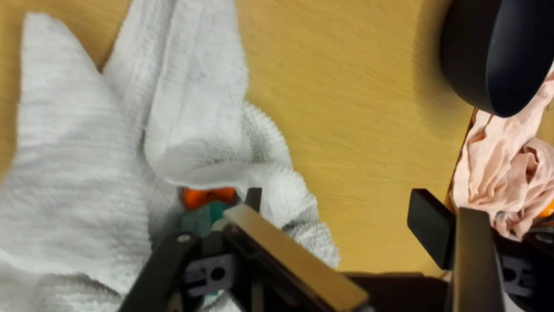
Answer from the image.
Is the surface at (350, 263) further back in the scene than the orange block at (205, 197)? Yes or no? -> Yes.
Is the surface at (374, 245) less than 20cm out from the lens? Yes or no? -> No.
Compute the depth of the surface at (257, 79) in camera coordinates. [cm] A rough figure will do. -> 24
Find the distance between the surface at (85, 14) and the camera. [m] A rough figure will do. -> 0.17
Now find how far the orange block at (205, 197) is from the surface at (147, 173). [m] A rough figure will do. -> 0.04
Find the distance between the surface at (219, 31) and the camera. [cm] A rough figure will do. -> 21
